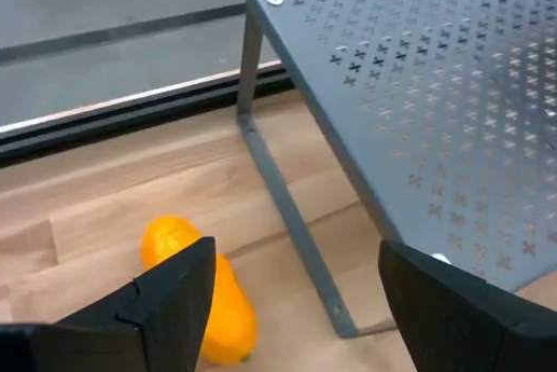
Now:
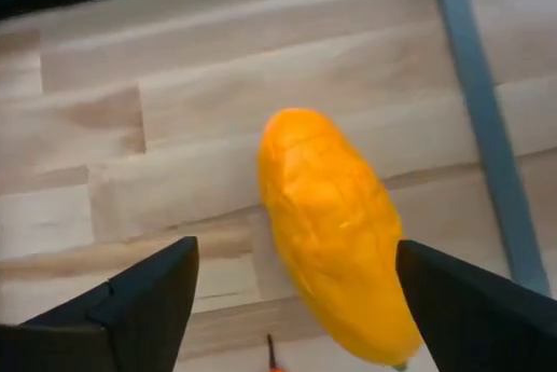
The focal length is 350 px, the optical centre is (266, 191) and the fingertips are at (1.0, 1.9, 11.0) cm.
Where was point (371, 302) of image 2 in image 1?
[218, 322]
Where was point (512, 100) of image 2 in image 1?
[297, 191]
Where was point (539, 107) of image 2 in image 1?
[313, 192]
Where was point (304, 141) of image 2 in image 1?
[167, 234]
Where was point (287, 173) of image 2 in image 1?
[157, 255]
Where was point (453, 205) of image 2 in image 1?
[274, 260]
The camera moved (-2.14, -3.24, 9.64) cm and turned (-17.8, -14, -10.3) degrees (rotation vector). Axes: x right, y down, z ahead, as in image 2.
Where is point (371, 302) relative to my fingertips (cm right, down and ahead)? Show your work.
Match in image 1: (218, 322)
Lens distortion: small
Without the rotation = (218, 322) rotated by (17.8, 14, 10.3) degrees = (293, 205)
Shift in y = 205 - 302 = -97 px
Pixels from centre = 205 - 191 = 14 px
Depth = (focal length × move down - pixels from centre × move ahead) / shift = (350 × (-3.24) - 14 × 9.64) / (-97) = (-1134 - 134.96) / (-97) = -1268.96 / (-97) = 13.1 cm
Right of the camera = (x - centre x) × depth / focal length = (371 - 266) × 13.1 / 350 = 3.9 cm
Down from the camera = (y - centre y) × depth / focal length = (302 - 191) × 13.1 / 350 = 4.2 cm
Offset = (right, down, depth) - fingertips = (3.9, 4.2, 13.1) - (1.0, 1.9, 11.0) = (2.9, 2.3, 2.1) cm
Between the fingers? no
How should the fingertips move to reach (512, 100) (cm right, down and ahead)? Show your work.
Match in image 1: (297, 191)
Lens distortion: small
Without the rotation = (297, 191) rotated by (17.8, 14, 10.3) degrees = (401, 90)
Shift in x = 401 - 512 = -111 px
Pixels from centre = 401 - 266 = 135 px
Depth = (focal length × move right - pixels from centre × move ahead) / shift = (350 × (-2.14) - 135 × 9.64) / (-111) = (-749 - 1301.4) / (-111) = -2050.4 / (-111) = 18.5 cm
Right of the camera = (x - centre x) × depth / focal length = (512 - 266) × 18.5 / 350 = 13.0 cm
Down from the camera = (y - centre y) × depth / focal length = (100 - 191) × 18.5 / 350 = -4.8 cm
Offset = (right, down, depth) - fingertips = (13.0, -4.8, 18.5) - (1.0, 1.9, 11.0) = (12.0, -6.7, 7.5) cm
Between the fingers? no
